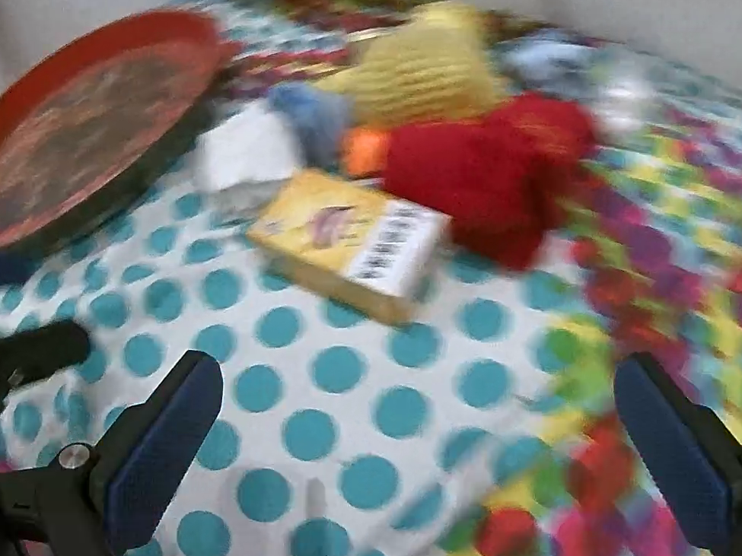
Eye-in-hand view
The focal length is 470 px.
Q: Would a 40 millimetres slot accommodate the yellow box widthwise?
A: No.
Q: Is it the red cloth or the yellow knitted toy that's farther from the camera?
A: My answer is the yellow knitted toy.
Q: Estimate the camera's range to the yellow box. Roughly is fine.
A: The camera is 222 millimetres from the yellow box.
